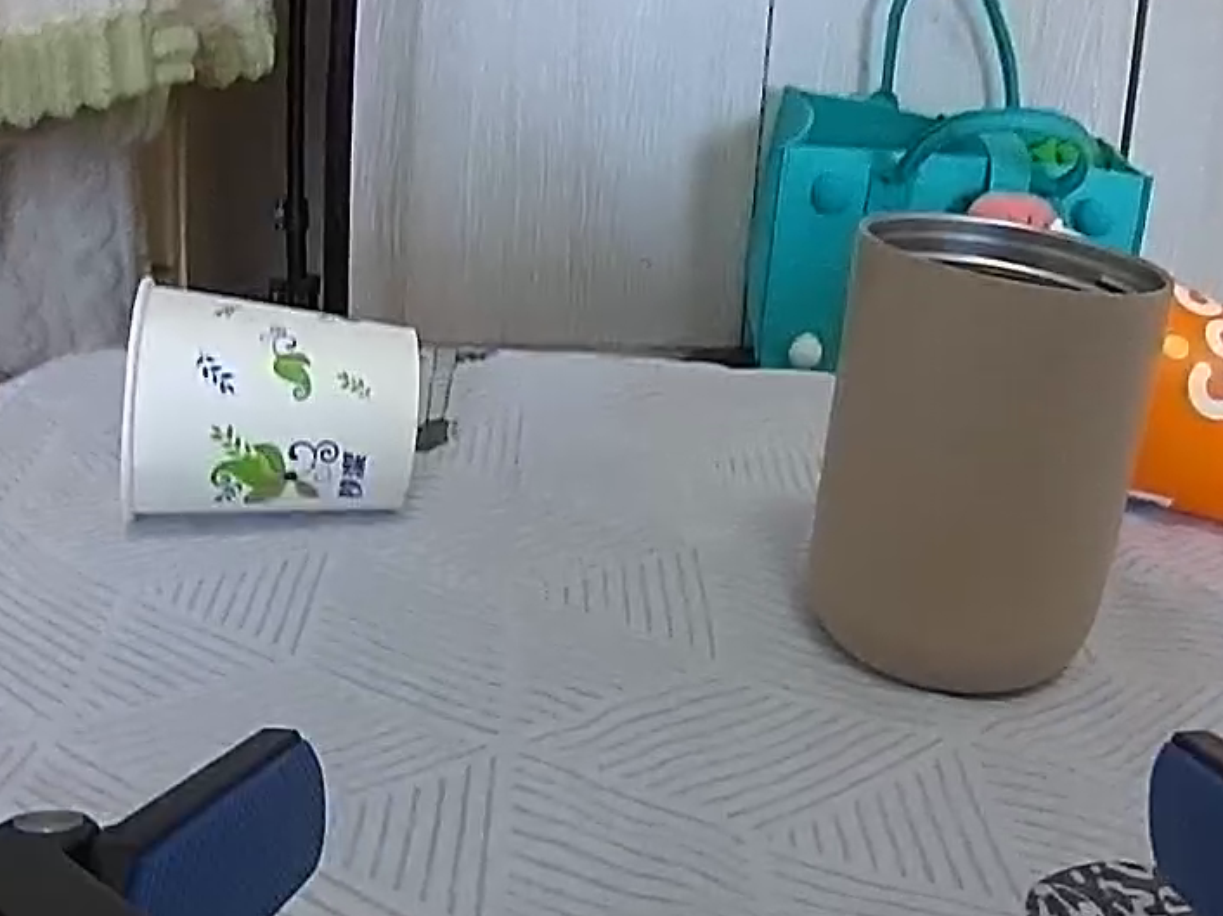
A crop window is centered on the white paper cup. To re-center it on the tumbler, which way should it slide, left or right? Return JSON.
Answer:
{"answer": "right"}
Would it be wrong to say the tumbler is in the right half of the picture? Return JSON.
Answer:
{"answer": "no"}
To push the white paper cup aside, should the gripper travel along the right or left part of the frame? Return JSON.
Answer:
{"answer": "left"}
